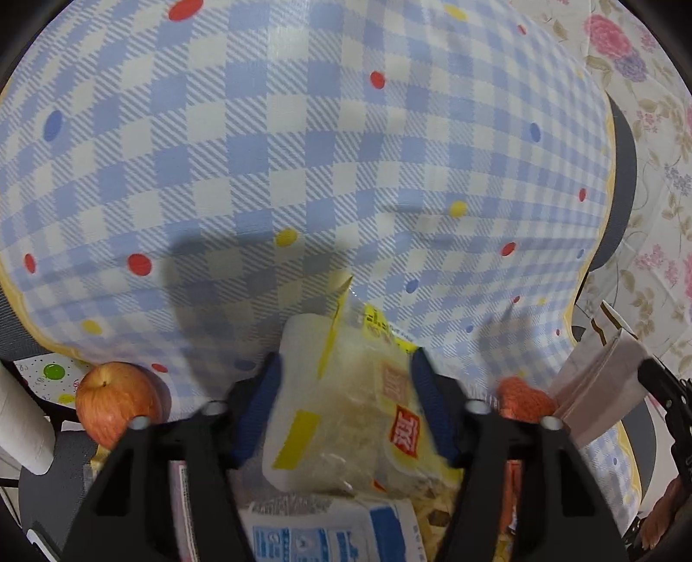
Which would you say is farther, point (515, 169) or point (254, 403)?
point (515, 169)

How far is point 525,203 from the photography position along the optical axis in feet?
0.535

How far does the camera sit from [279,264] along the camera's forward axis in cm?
12.4

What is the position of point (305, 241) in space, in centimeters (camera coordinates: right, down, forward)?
(-1.8, -2.3, 12.3)

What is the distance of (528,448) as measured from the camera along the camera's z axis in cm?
5.9

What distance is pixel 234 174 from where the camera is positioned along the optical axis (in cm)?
9.0

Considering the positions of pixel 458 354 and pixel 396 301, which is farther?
pixel 458 354

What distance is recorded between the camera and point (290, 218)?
0.366ft

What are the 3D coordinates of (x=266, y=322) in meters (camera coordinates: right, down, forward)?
(-0.044, 0.017, 0.146)

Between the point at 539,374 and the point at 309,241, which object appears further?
the point at 539,374

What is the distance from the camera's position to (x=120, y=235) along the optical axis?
8.4 cm

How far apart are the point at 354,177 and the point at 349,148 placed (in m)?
0.015

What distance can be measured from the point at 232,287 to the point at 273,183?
0.173ft

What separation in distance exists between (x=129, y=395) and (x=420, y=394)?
0.638 feet

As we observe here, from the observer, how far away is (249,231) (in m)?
0.107

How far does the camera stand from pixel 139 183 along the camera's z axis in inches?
3.00

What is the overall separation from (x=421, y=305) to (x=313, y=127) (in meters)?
0.159

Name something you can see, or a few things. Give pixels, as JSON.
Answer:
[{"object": "apple", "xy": [117, 402]}]
